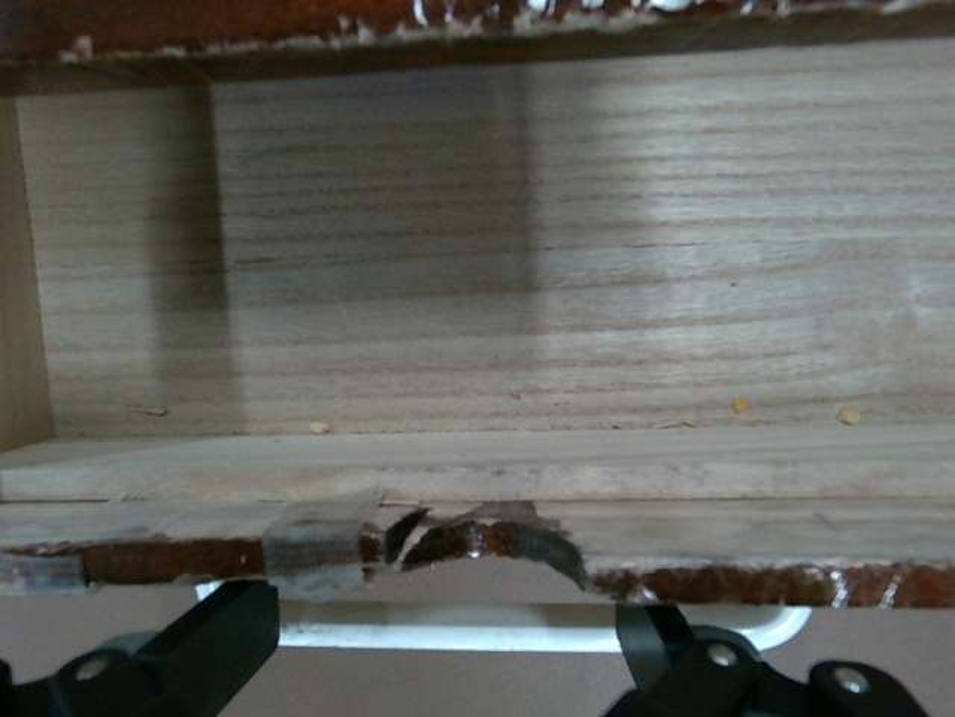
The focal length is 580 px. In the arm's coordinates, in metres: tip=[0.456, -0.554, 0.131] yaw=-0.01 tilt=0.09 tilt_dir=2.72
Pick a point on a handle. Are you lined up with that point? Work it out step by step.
Handle: at (448, 626)
Going straight down, the gripper lands at: (452, 564)
Offset right in the picture ≈ -0.003 m
Offset up in the picture ≈ -0.023 m
Picture right, in the arm's axes = (cos(yaw), sin(yaw)) = (cos(-0.01), sin(-0.01)) = (1.000, -0.010)
Picture up, in the arm's axes = (-sin(yaw), cos(yaw)) = (0.010, 1.000)
Move = offset right × picture right + offset up × picture up = -0.003 × (1.000, -0.010) + (-0.023) × (0.010, 1.000) = (-0.003, -0.023) m
Goal = tip + move = (0.456, -0.554) + (-0.003, -0.023) = (0.453, -0.577) m
Length of the move = √((-0.003)² + (-0.023)²) = 0.023 m
Lined up (within 0.02 m)? 0.023 ≥ 0.02, so no
